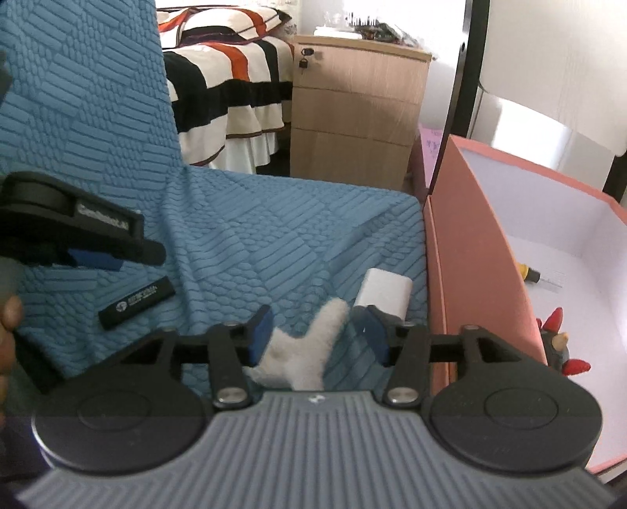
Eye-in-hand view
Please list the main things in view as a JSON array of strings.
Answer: ["blue quilted cover", "fuzzy white object", "white rounded block", "small black rectangular object", "pink-orange box with white interior", "screwdriver", "grey and red toy-like object", "wooden cabinet", "bed with striped bedding", "black gripper"]
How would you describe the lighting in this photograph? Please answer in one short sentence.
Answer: The scene is brightly and fairly evenly lit.
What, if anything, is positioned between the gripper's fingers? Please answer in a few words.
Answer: A fuzzy white object
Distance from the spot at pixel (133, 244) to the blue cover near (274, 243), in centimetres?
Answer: approx 18.8 cm
